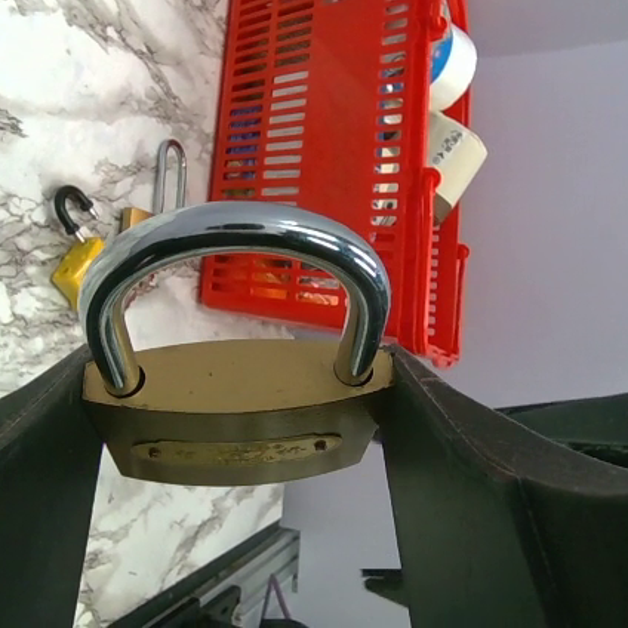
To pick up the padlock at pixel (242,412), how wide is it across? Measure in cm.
about 5 cm

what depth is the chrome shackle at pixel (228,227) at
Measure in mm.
about 84 mm

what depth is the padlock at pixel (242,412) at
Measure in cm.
about 11 cm

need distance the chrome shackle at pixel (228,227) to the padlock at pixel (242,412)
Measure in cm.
about 4 cm

